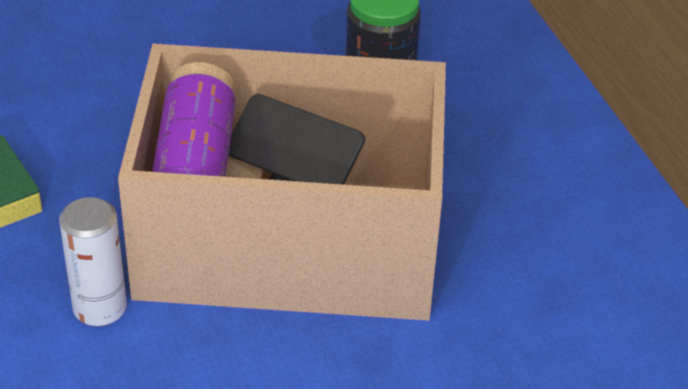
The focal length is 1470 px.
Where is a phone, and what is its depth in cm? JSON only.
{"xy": [294, 143], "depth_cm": 144.5}
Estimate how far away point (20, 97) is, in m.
1.700
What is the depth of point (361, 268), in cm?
142.8
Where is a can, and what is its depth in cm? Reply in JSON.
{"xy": [93, 261], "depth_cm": 138.7}
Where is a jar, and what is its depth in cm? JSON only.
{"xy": [196, 121], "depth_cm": 141.3}
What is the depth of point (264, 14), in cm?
182.6
